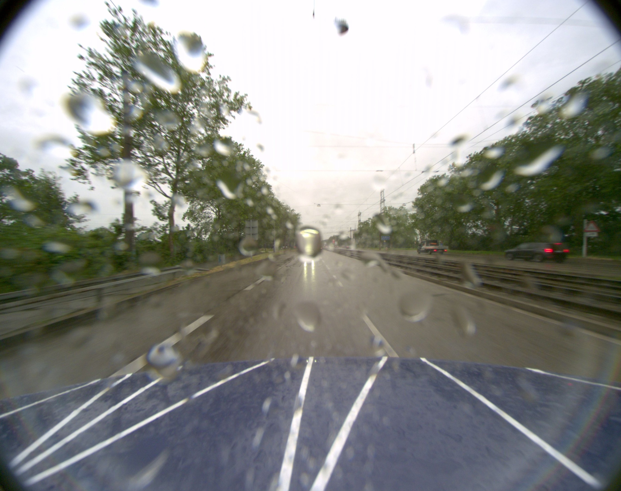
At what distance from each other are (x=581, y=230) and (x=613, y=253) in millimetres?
5530

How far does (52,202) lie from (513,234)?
167ft

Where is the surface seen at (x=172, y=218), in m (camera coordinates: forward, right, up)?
(17.04, -10.91, 2.30)

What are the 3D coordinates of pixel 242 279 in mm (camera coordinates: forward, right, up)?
(11132, -3537, -1622)

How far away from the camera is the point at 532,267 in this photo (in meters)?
12.4

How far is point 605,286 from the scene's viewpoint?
6.36 m

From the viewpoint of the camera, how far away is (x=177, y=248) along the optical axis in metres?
18.3

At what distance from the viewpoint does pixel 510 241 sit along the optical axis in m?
33.0

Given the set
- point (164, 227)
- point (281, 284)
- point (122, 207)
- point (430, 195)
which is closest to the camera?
point (281, 284)

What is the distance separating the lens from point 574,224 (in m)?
24.2

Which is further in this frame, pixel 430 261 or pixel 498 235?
pixel 498 235

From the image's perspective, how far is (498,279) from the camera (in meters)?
8.20

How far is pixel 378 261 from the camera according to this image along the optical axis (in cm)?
1795

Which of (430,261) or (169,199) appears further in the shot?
(169,199)

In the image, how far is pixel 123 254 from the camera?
12237mm

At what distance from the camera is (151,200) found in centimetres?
1638

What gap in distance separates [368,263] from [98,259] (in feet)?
49.9

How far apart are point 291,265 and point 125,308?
41.1 ft

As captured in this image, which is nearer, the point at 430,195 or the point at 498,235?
the point at 498,235

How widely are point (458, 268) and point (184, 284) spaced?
13588 mm

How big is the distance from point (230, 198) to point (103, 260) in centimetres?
1189

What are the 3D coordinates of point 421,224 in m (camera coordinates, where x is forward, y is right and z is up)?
(46.92, 23.57, 5.10)

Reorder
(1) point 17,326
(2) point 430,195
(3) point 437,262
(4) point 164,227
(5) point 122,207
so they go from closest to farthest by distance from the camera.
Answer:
(1) point 17,326, (5) point 122,207, (3) point 437,262, (4) point 164,227, (2) point 430,195
